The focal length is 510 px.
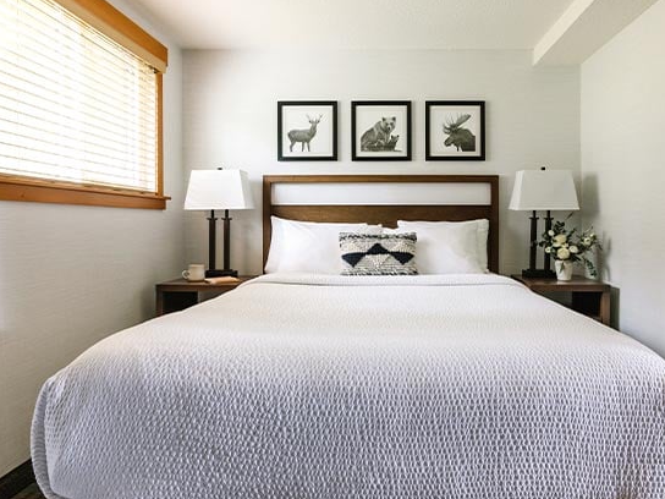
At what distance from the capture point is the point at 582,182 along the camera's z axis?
3726 millimetres

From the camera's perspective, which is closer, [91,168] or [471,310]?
[471,310]

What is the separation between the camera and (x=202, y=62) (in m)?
3.91

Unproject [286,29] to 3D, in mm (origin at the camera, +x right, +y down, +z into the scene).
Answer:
(-301, -1466, 3451)

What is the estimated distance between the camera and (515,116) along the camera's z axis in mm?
3734

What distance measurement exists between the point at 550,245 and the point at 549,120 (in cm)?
98

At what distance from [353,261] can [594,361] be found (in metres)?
1.93

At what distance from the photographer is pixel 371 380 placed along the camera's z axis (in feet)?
4.39

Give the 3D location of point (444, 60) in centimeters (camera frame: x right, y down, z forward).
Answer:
(83, -140, 375)

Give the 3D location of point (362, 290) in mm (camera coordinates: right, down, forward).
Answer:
(153, 204, 2561)

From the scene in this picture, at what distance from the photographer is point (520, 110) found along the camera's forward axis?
3.73 m

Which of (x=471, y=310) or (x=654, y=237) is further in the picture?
(x=654, y=237)

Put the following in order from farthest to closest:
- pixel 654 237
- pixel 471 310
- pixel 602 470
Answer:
pixel 654 237
pixel 471 310
pixel 602 470

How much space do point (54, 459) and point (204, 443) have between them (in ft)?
1.33

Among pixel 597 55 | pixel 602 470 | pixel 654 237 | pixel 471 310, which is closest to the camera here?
pixel 602 470

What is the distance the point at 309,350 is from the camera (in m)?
1.45

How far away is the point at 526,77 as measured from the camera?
3721 millimetres

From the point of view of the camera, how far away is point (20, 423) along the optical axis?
7.49 feet

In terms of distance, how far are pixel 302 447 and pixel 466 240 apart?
2.41 meters

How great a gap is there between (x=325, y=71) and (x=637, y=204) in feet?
7.60

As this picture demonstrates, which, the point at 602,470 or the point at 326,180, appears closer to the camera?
the point at 602,470

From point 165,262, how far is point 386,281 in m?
1.69

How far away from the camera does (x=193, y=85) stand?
3925 mm
